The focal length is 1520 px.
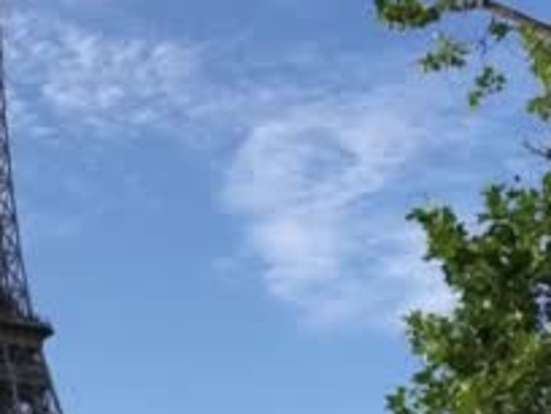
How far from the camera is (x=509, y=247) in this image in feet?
45.6

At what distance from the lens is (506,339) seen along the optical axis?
13492 mm

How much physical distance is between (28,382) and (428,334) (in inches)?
2599

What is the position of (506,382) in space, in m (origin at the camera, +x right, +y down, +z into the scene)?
(1.88, 1.45, 12.86)

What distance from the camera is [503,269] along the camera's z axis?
1374 centimetres

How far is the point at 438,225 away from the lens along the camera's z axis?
1401cm

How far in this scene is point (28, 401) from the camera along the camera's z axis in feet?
256

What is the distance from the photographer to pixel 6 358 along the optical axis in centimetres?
7765

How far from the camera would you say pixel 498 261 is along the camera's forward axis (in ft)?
45.3

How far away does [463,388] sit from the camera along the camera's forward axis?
13.1m

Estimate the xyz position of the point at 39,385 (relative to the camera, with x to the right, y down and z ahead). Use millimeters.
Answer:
(-12254, 9290, 78179)

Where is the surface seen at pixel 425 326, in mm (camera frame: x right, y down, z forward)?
(1328, 1068, 13929)

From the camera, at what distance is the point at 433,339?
13.7 m
